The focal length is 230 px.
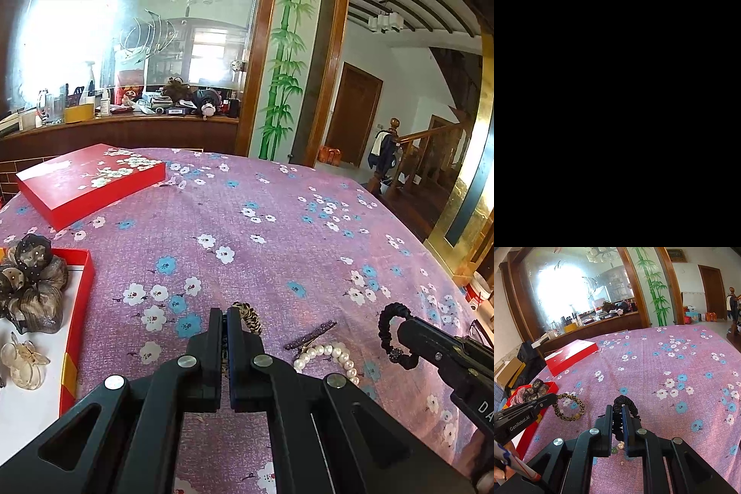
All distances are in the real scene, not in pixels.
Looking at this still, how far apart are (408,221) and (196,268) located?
102.46 inches

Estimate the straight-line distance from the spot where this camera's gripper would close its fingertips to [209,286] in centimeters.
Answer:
10.6

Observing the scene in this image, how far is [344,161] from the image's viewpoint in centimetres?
420.1

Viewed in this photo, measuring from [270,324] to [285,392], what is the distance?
0.149 metres

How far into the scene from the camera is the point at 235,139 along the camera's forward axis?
70.7 cm

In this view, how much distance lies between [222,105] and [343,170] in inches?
144.31

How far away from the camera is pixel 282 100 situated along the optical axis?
2.491ft

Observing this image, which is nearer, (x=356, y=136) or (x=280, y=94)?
(x=280, y=94)

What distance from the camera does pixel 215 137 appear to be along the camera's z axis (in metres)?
0.683

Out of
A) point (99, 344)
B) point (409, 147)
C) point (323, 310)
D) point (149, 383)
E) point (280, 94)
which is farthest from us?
point (409, 147)

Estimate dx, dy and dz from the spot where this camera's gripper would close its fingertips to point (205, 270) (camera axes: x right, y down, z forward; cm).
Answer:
(-3.2, -1.4, 12.0)

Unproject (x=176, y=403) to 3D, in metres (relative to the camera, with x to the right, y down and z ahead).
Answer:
(-0.020, 0.047, 0.057)

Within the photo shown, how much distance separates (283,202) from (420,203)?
271.1cm

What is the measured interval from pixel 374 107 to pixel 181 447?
5.271 meters

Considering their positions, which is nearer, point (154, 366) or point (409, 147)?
point (154, 366)

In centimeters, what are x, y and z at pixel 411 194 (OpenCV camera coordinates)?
(210.3, -67.2, 236.1)

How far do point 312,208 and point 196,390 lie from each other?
1.359 ft

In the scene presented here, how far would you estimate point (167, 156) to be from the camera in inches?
19.55

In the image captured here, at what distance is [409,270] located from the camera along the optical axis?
33.6 cm

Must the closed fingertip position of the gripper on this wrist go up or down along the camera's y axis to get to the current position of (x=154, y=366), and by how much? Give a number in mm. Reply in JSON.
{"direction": "down", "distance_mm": 54}

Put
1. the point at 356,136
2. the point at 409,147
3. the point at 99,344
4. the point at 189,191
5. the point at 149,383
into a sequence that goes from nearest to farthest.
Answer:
the point at 149,383
the point at 99,344
the point at 189,191
the point at 409,147
the point at 356,136

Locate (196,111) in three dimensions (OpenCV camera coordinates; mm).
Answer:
(-143, -418, 621)

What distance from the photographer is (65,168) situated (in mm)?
317

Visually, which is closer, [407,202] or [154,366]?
[154,366]

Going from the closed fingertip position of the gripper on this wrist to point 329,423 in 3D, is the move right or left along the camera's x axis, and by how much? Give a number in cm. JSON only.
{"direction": "right", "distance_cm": 3.9}

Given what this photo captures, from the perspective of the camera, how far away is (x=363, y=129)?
384.0cm

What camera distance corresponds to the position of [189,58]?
0.609 meters
